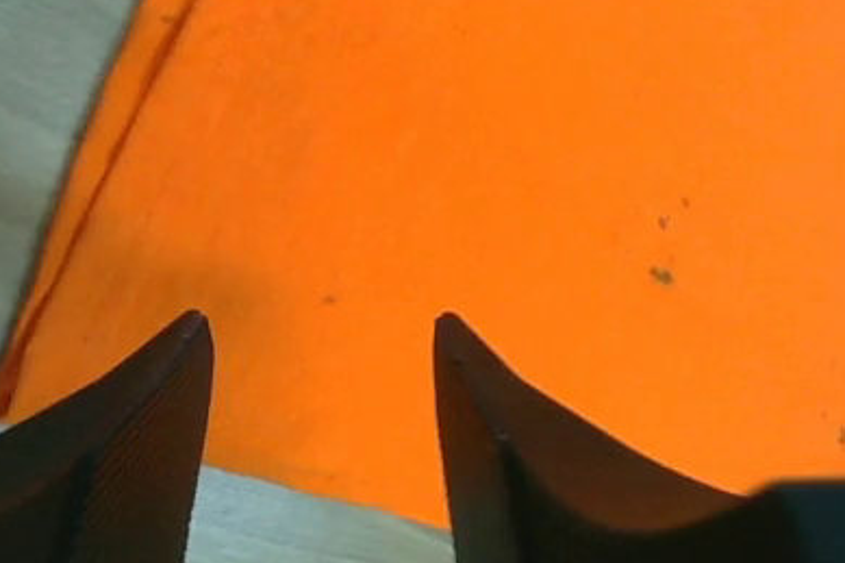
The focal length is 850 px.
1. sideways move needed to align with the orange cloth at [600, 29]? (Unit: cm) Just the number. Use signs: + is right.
8.8
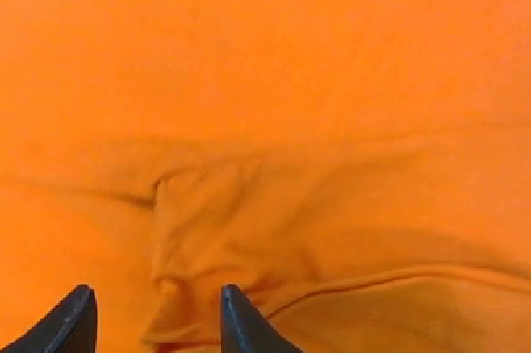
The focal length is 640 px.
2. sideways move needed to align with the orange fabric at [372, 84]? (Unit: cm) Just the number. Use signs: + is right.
6.5
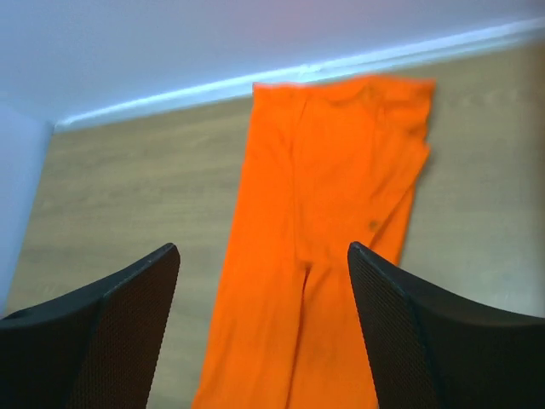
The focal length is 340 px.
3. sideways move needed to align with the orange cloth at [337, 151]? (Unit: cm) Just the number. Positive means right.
8.2
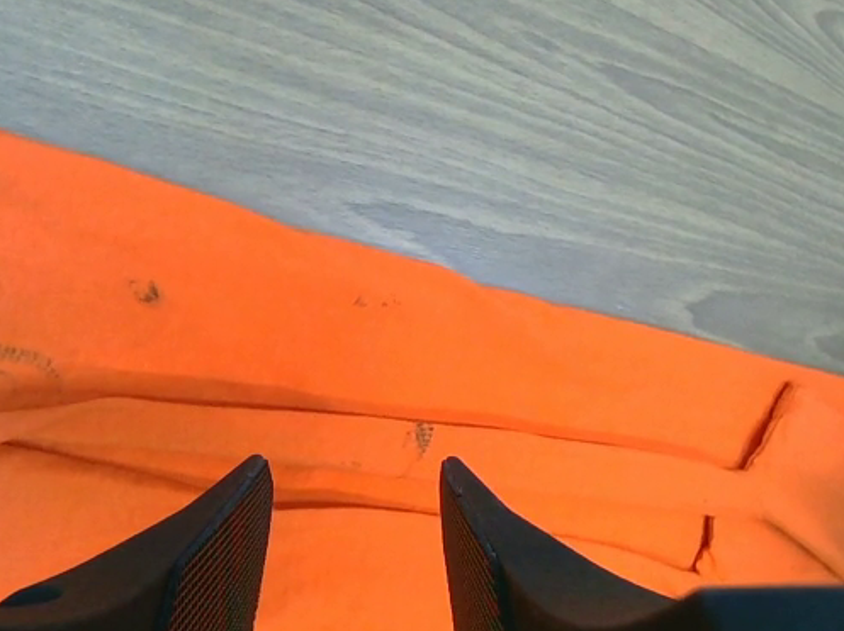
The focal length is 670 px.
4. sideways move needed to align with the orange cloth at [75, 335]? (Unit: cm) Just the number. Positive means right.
-9.5
